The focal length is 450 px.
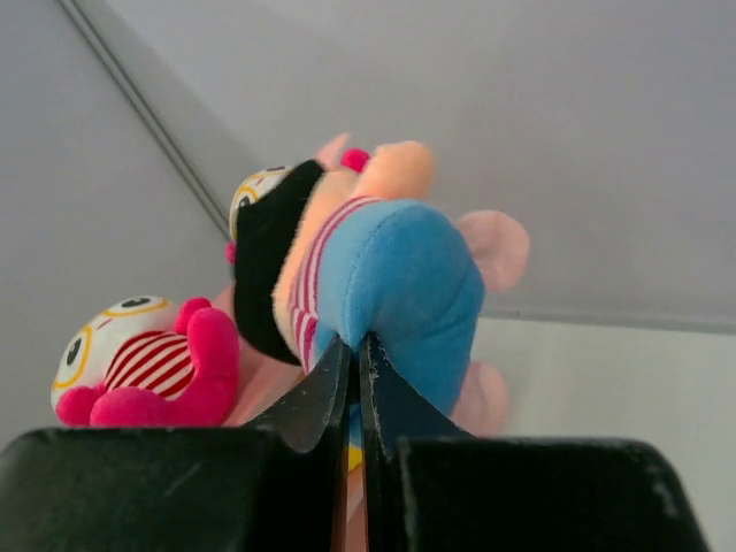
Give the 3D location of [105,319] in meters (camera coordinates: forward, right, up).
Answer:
(0.371, -0.218, -0.033)

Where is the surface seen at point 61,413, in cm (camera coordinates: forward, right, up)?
(31.8, -21.9, -9.5)

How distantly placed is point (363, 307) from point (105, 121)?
924mm

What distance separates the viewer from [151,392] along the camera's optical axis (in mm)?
299

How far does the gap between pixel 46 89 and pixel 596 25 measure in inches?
33.76

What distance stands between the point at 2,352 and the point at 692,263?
1.058 meters

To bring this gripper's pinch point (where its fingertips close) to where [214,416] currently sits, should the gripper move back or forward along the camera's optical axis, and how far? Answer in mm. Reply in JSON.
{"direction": "forward", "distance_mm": 175}

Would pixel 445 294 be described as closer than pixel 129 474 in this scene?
No

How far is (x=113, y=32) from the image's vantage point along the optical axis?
823 mm

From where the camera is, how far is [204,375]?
12.72 inches

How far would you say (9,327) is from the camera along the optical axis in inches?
29.14

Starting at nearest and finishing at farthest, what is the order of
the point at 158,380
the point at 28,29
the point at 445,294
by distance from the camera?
the point at 445,294 → the point at 158,380 → the point at 28,29

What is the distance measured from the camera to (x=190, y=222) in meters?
0.993

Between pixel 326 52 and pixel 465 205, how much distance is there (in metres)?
0.310

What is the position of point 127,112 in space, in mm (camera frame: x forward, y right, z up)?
(879, -474, 331)

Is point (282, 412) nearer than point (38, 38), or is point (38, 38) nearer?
point (282, 412)

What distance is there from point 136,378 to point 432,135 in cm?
51.5

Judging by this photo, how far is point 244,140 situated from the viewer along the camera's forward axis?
858 mm

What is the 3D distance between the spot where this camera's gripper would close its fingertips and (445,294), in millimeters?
34

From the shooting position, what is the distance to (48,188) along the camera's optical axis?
2.556 ft

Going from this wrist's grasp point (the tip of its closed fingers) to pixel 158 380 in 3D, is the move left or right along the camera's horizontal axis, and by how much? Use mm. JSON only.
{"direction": "left", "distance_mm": 145}

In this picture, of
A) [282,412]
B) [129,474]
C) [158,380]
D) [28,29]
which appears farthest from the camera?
[28,29]

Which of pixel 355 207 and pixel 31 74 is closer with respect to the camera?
pixel 355 207

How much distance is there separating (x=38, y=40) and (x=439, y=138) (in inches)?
27.79

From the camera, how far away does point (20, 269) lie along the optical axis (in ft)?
2.459

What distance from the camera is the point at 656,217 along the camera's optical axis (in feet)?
1.923

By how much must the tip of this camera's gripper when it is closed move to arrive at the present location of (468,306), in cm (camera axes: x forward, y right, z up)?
(1.2, 4.0, 1.1)
